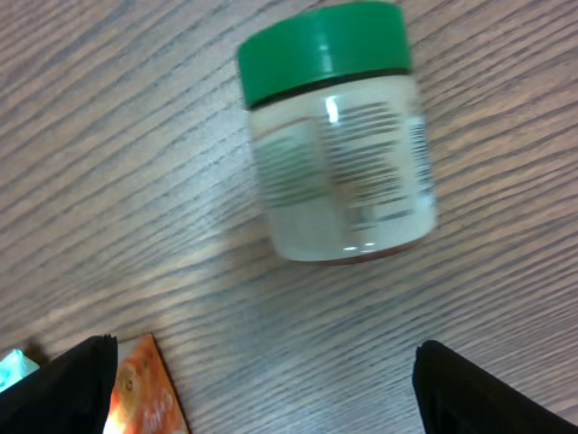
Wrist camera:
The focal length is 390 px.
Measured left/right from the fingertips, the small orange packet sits 5.7 cm left.
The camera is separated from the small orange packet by 18.2 cm.
